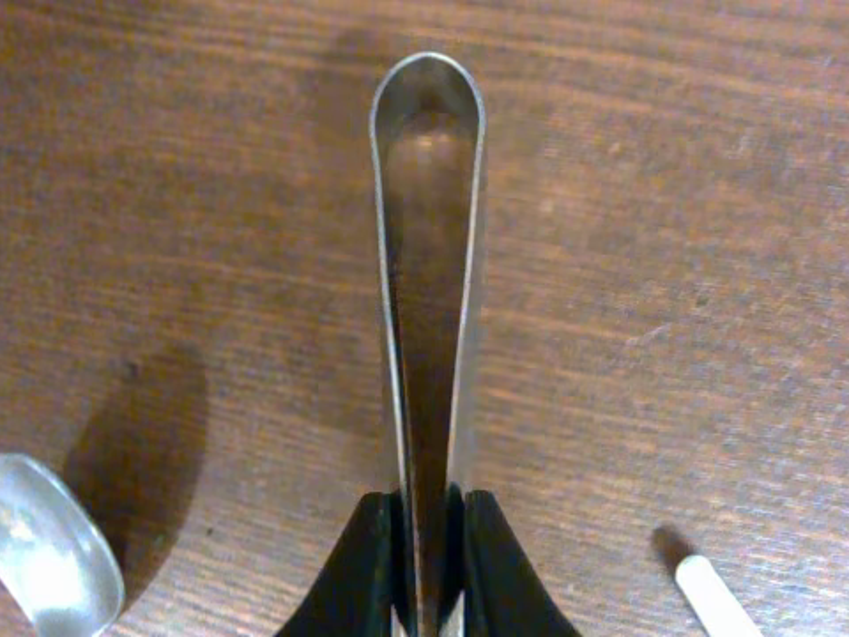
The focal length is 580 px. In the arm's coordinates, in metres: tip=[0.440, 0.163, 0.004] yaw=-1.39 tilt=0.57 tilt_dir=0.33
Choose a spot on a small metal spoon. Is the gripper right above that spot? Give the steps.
Small metal spoon: pixel (45, 545)
Where the gripper would land: (435, 508)
Error right in the picture: about -0.066 m
Error up in the picture: about -0.005 m
Picture right, in the arm's axes = (cos(yaw), sin(yaw)) = (cos(-1.39), sin(-1.39)) = (0.180, -0.984)
Picture up, in the arm's axes = (-sin(yaw), cos(yaw)) = (0.984, 0.180)
Move = error right * picture right + error up * picture up = -0.066 * (0.180, -0.984) + (-0.005) * (0.984, 0.180) = (-0.017, 0.064) m
Target = tip + move = (0.440, 0.163) + (-0.017, 0.064) = (0.423, 0.227) m
Length of the move = sqrt((-0.017)^2 + 0.064^2) = 0.066 m
Lined up (within 0.02 m)? 0.066 >= 0.02, so no
